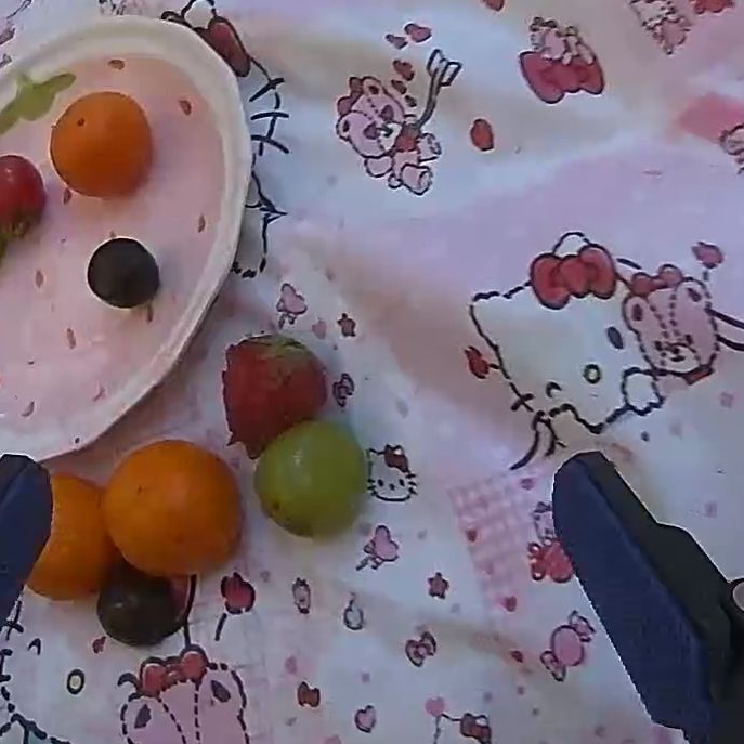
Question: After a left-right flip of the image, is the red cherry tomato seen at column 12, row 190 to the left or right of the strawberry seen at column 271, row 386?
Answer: right

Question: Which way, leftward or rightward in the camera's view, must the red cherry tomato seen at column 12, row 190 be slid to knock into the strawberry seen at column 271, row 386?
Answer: rightward

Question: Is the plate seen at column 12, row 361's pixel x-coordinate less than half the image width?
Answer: yes

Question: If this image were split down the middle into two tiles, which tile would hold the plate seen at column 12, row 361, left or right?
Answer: left

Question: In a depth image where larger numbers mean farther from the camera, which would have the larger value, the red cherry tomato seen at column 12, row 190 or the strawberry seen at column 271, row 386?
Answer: the red cherry tomato

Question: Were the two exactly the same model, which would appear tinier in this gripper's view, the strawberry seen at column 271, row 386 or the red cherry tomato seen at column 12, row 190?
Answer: the red cherry tomato

